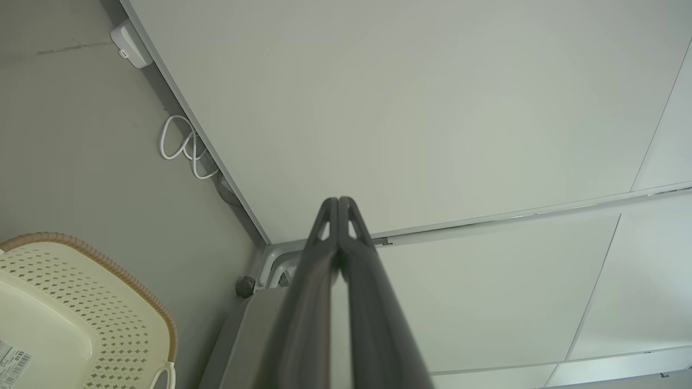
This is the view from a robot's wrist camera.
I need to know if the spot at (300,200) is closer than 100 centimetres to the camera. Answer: Yes.
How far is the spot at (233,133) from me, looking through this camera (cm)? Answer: The spot at (233,133) sits about 69.1 centimetres away.
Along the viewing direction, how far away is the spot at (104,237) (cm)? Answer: Somewhere near 47.4 centimetres.
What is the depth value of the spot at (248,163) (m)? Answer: 0.740 metres or so.
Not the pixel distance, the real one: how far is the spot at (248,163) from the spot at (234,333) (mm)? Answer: About 491 millimetres apart.
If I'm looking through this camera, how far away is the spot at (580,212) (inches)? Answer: About 30.2 inches.
